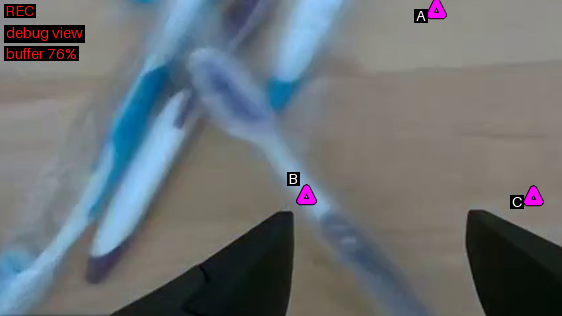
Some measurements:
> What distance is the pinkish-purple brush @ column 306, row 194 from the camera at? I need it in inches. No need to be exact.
6in
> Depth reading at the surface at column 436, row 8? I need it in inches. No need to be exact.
6in
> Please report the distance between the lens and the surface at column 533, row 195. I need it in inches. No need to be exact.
6in
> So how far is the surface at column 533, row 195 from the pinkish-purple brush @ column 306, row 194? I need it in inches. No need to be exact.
3in
